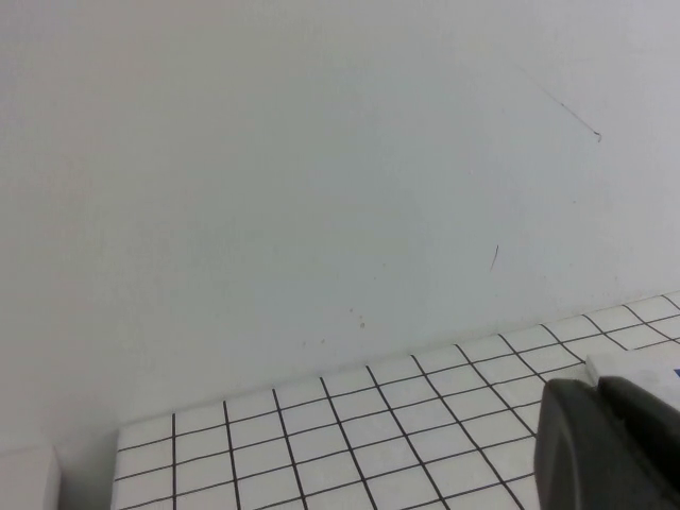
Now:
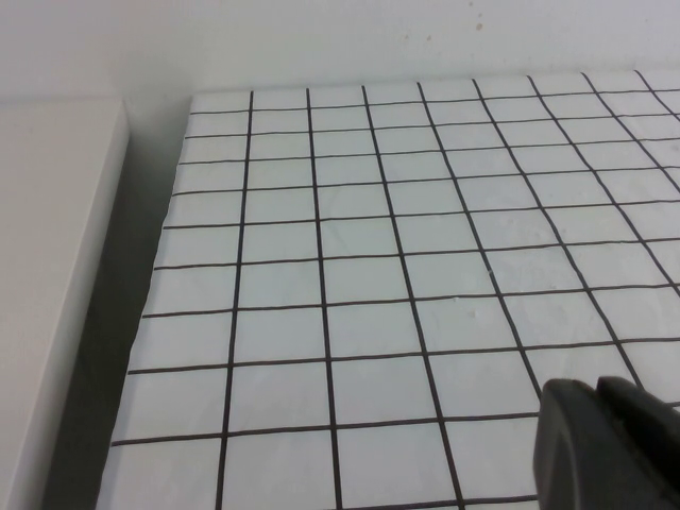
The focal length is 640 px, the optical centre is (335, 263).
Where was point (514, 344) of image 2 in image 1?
out of view
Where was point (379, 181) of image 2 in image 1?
[299, 496]
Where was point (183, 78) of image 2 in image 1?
[108, 415]
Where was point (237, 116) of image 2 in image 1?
[161, 445]
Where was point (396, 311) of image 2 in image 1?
out of view
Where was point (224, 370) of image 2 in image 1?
out of view
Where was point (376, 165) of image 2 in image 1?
[294, 478]
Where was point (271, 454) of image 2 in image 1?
out of view
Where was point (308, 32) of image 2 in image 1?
[218, 356]
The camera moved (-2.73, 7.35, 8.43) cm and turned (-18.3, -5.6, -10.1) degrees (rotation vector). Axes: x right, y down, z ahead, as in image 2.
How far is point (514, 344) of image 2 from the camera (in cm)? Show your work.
Match in image 1: out of view, so can't triangulate
Depth by eye ≈ 34.5 cm
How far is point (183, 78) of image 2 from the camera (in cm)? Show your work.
Match in image 1: (108, 415)
Lens distortion: small
Without the rotation = (108, 415) rotated by (18.3, 5.6, 10.1) degrees = (175, 172)
Parallax in y = 172 - 78 = 94 px
Pixels from centre = 172 - 263 = -91 px
Depth = (focal length × move down - pixels from centre × move ahead) / parallax = (640 × 7.35 - (-91) × 8.43) / 94 = (4704 - (-767.13)) / 94 = 5471.13 / 94 = 58.2 cm
